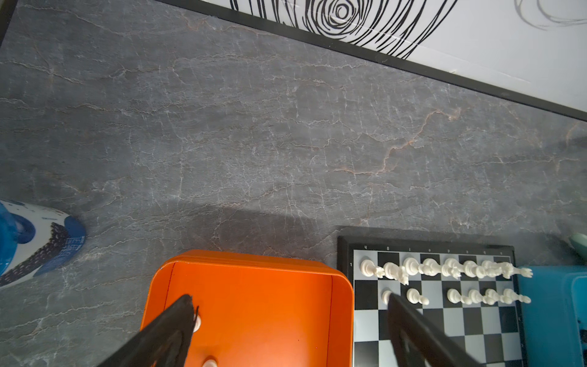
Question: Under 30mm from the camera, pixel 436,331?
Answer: nope

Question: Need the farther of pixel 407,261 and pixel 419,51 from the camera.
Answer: Pixel 419,51 is more distant.

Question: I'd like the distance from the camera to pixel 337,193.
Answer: Estimated at 276mm.

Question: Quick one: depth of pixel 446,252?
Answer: Roughly 279mm.

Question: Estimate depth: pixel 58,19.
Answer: The camera is 235mm from pixel 58,19.

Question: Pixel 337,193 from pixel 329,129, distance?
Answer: Close to 86mm.

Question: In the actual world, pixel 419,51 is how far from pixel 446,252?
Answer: roughly 311mm

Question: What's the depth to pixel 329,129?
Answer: Pixel 329,129 sits about 289mm away.

